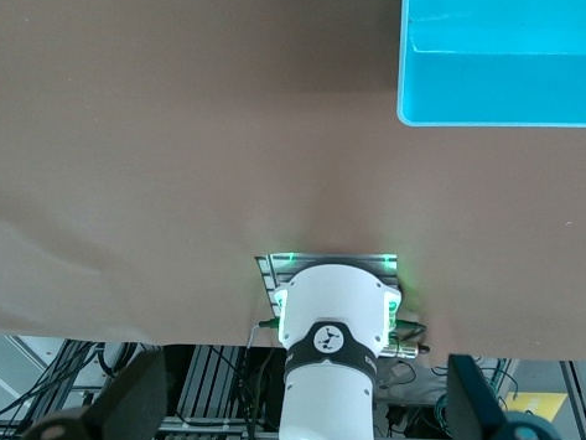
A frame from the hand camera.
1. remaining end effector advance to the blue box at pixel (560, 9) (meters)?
0.267 meters.
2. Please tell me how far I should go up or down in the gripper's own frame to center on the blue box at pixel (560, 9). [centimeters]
Up by 18.7 centimeters.
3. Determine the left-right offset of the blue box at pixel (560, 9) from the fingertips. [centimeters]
Right by 20.1 centimeters.
